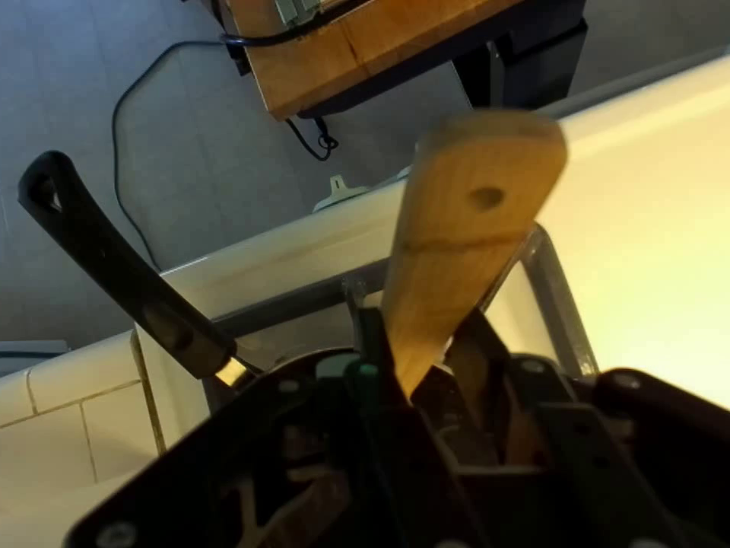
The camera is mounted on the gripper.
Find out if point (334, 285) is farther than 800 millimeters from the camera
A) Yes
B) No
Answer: B
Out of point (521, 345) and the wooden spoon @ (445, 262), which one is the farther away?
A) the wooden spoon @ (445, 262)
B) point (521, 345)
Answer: B
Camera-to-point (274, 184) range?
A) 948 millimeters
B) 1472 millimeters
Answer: B
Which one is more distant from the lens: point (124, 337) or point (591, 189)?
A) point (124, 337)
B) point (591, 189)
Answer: A
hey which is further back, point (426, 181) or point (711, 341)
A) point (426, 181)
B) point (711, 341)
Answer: B
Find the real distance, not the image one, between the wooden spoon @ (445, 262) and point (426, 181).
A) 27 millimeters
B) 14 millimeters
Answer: A
